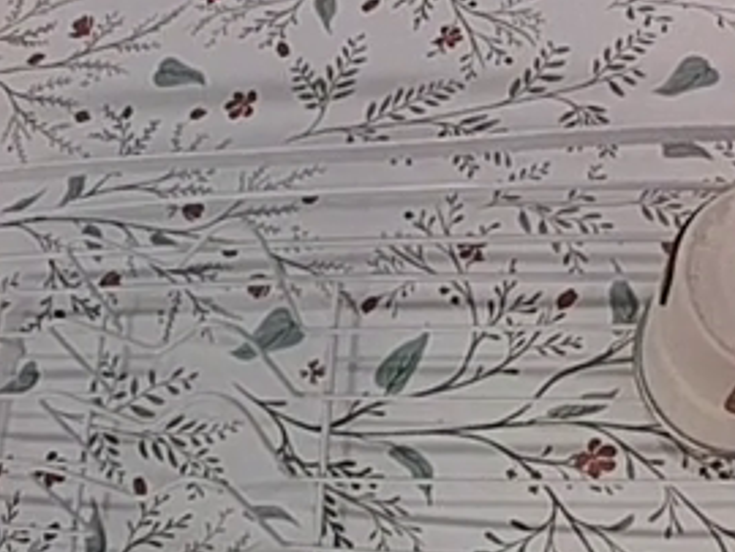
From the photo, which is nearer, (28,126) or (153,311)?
(153,311)

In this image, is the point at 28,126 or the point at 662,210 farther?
the point at 28,126

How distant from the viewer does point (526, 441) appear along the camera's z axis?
36.4 centimetres

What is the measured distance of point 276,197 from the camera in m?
0.432

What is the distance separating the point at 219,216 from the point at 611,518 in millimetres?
225

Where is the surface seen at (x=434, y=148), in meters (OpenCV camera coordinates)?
(0.031, -0.059, 0.423)

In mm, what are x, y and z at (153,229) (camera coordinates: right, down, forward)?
(-103, -23, 442)

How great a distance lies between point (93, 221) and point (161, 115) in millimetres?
65

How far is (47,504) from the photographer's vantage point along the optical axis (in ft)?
1.314

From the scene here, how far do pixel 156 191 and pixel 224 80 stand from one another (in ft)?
0.224

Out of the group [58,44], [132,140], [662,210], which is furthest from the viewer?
[58,44]

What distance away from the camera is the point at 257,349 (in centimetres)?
40.5

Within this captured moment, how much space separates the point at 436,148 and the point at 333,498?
6.48 inches

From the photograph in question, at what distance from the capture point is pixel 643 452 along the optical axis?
1.156 ft

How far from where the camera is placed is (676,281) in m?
0.263

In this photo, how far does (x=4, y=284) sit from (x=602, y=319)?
294 millimetres

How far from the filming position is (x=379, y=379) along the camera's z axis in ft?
1.271

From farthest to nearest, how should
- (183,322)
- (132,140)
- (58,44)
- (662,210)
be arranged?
(58,44), (132,140), (183,322), (662,210)

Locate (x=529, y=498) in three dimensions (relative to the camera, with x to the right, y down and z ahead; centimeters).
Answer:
(6.4, 8.7, 35.6)

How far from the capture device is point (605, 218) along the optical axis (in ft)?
1.286

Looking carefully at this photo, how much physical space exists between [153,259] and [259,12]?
146mm

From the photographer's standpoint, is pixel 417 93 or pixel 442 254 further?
pixel 417 93

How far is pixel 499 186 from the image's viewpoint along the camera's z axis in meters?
0.409
